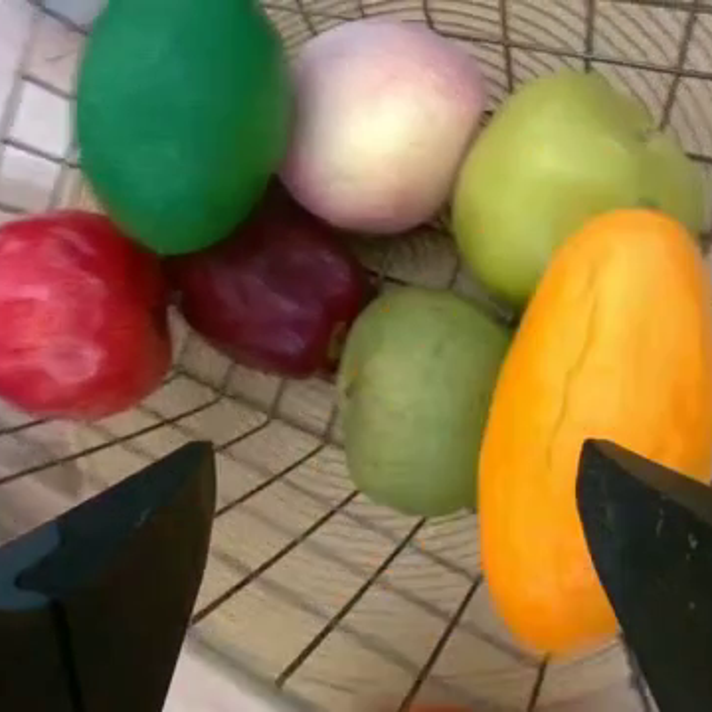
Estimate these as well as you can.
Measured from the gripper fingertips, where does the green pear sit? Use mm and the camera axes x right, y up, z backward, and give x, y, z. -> (15, 6, -90)
